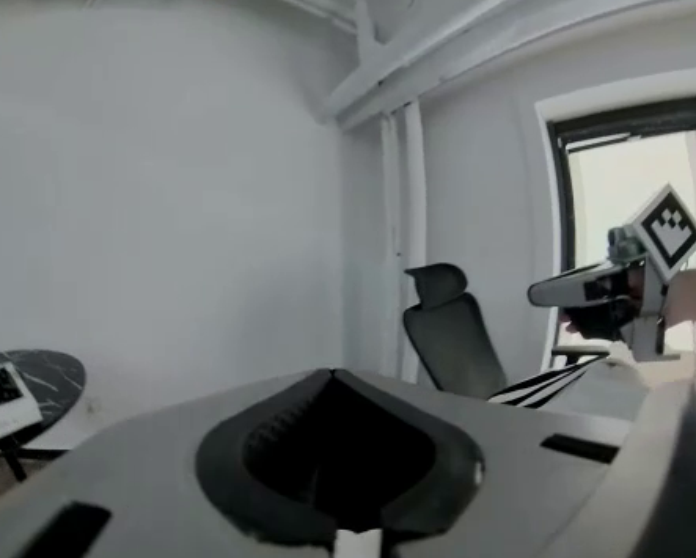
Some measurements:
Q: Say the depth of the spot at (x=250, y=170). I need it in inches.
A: Around 47.0 inches.
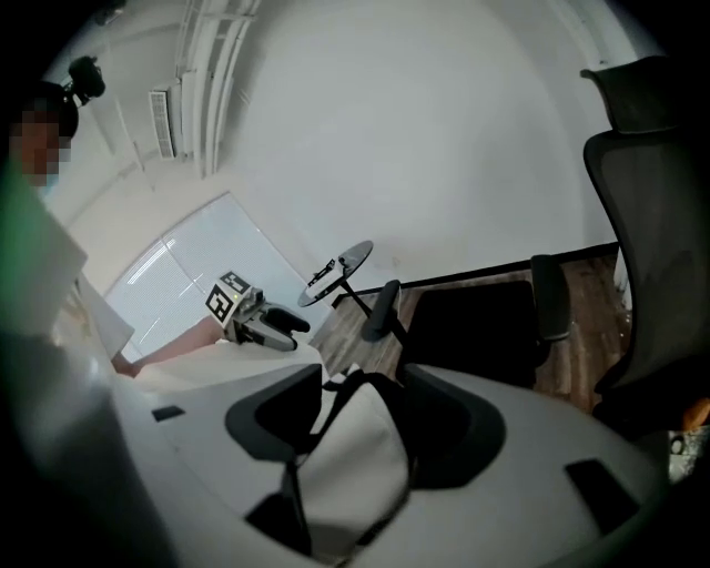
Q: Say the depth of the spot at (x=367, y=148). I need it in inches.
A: Around 40.9 inches.
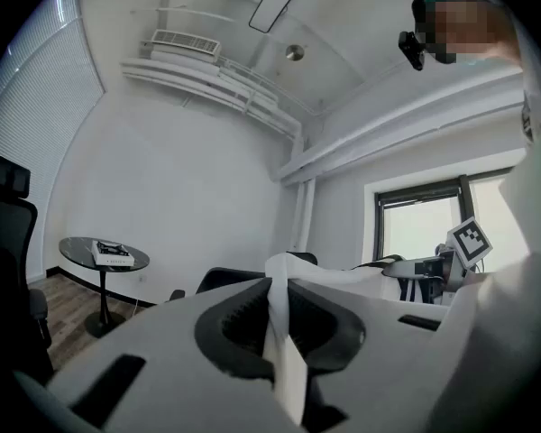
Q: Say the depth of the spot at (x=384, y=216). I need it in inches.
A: Around 50.5 inches.
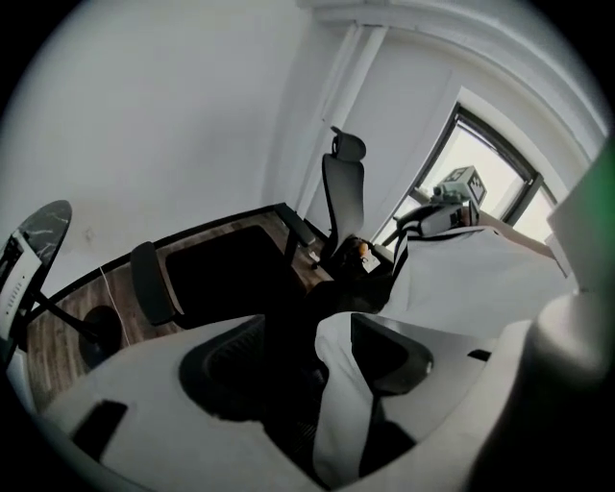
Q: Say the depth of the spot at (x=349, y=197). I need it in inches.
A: Around 32.7 inches.
